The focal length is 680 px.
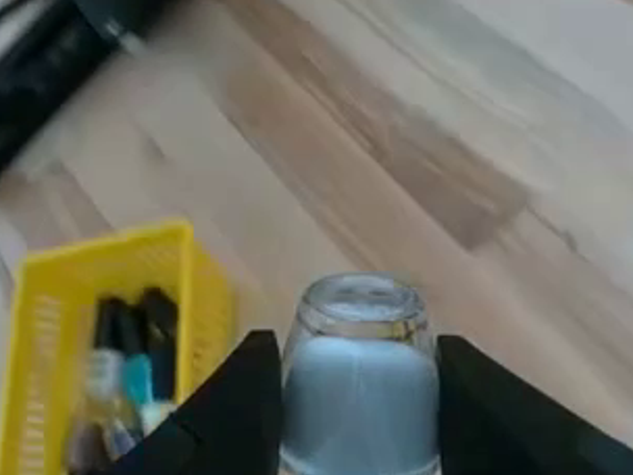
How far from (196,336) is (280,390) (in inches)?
8.53

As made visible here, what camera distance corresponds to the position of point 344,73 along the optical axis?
371mm

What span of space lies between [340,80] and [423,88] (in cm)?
5.0

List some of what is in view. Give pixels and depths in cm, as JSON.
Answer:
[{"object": "pale nail polish bottle", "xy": [361, 401], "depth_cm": 9.3}, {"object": "yellow tray", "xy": [100, 344], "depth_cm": 36.3}]

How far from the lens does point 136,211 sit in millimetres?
408

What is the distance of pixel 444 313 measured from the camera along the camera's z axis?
0.991 feet

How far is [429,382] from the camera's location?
0.308ft

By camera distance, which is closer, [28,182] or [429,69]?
[429,69]

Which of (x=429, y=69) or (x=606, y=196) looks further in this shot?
(x=429, y=69)

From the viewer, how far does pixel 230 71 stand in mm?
411

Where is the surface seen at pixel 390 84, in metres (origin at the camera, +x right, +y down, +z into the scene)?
(0.038, -0.080, 0.356)

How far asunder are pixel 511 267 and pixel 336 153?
0.367ft

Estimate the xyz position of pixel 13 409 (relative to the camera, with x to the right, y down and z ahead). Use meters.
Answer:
(-0.151, 0.085, 0.327)

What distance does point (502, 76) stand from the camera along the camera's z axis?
32.8 cm

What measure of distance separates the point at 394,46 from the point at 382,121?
0.044 meters

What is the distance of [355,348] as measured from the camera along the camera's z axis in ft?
0.312

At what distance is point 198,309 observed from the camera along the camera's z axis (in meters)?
0.303

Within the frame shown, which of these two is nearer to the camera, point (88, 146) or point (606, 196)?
point (606, 196)
